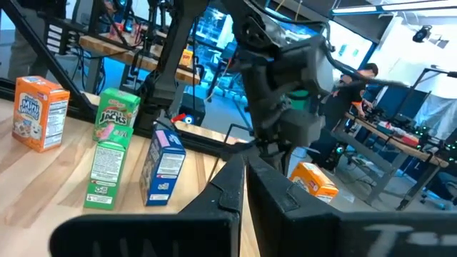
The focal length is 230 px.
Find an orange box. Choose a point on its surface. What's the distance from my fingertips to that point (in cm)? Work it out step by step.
Where the fingertips would meet: at (251, 167), depth ≈ 10.9 cm
Orange box: at (41, 97), depth ≈ 40.4 cm
Forward = object depth - fingertip depth = 40.4 - 10.9 = 29.5 cm
Right of the fingertips ≈ -33.7 cm
Down from the fingertips ≈ -7.1 cm
Straight-line distance = √(forward² + right² + down²) = √(29.5² + (-33.7)² + (-7.1)²) = 45.3 cm
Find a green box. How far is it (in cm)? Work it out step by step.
Position in the image: (113, 143)
Edge pixels: (97, 208), (118, 125)
Apparent span = √((118 - 97)² + (208 - 125)²) = 86 px
Real span ≈ 13.5 cm
Distance from the camera = focal length × real span / apparent span = 230 × 13.5 / 86 = 36.1 cm
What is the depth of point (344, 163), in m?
3.684
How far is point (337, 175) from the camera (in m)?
3.202
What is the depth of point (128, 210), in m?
0.390
